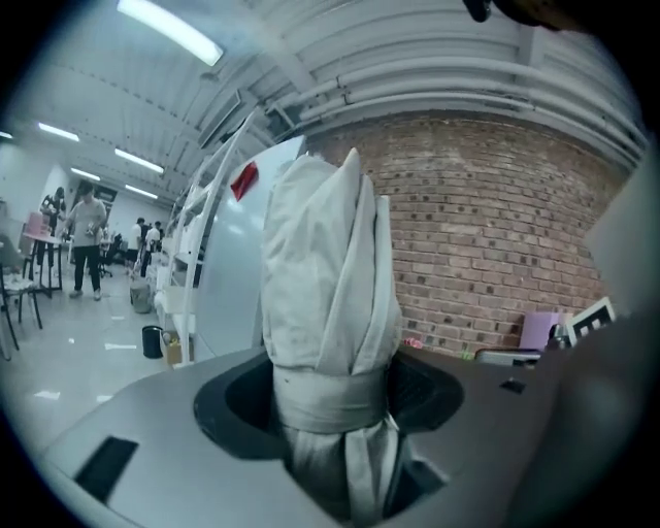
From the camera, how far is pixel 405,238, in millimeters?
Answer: ~835 mm
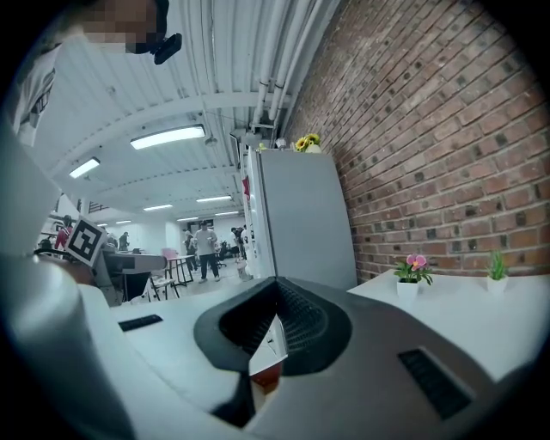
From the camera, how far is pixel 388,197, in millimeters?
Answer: ~536 mm
